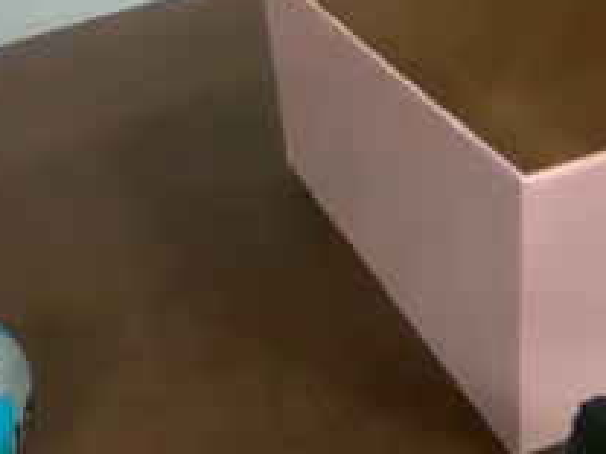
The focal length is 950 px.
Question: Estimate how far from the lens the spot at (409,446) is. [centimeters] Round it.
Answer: Roughly 32cm

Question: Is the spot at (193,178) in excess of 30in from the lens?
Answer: No

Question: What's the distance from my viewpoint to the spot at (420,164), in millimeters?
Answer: Roughly 300mm

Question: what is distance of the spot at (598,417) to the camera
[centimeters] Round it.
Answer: Roughly 10cm

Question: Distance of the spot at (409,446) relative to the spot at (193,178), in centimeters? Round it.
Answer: Roughly 18cm

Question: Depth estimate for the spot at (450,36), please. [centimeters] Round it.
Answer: Roughly 44cm

